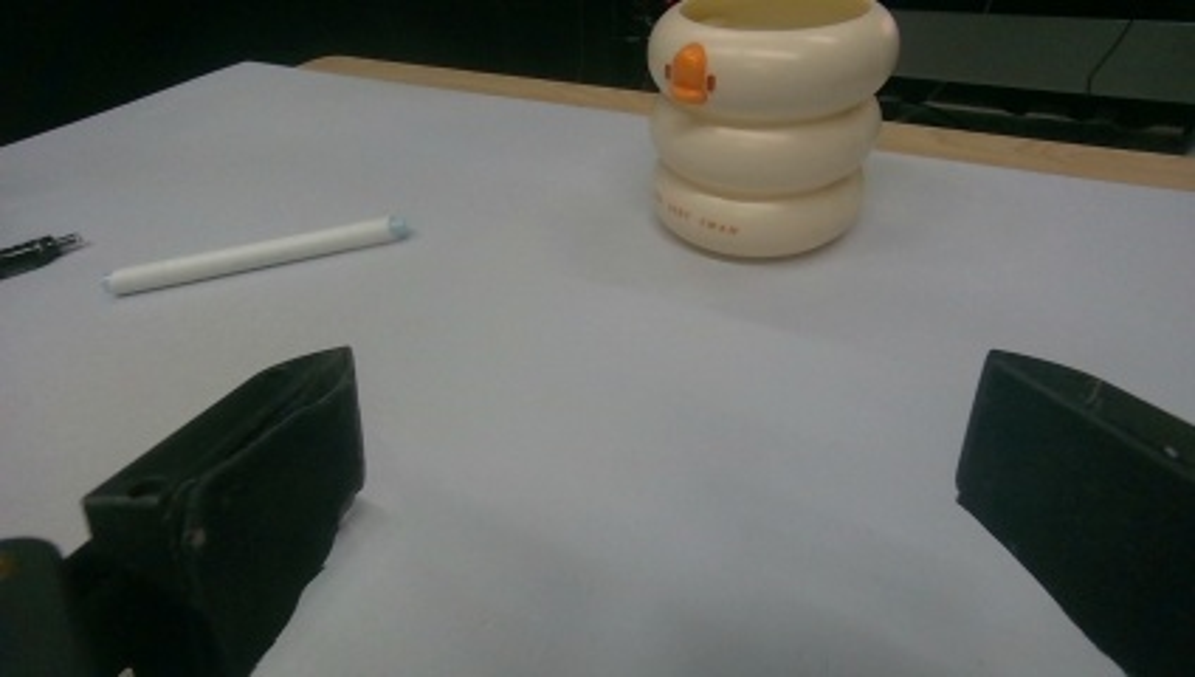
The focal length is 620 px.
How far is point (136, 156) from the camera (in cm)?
44.3
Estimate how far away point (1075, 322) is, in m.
0.240
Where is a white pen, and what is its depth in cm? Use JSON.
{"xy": [226, 260], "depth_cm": 30.4}
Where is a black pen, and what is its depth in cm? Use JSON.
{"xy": [32, 255], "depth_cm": 32.6}
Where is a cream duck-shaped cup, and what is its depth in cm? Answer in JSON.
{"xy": [770, 66], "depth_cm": 22.6}
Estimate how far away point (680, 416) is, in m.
0.217
